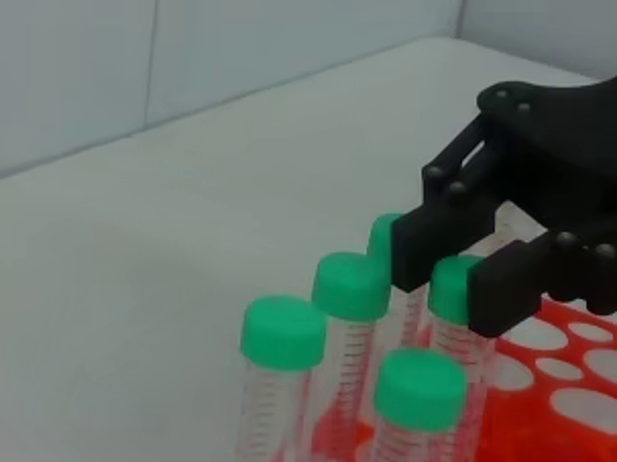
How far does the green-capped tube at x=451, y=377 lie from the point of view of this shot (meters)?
I'd estimate 0.293 meters.

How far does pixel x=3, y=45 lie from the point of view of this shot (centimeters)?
The camera is 60.9 centimeters from pixel x=3, y=45.

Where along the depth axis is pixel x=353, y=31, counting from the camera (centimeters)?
I'd estimate 90.3 centimeters.

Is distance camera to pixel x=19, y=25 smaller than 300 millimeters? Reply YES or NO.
NO

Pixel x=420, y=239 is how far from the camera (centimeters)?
Its depth is about 33.7 centimeters.

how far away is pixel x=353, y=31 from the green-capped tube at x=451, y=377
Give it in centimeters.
About 63.5 centimeters apart.

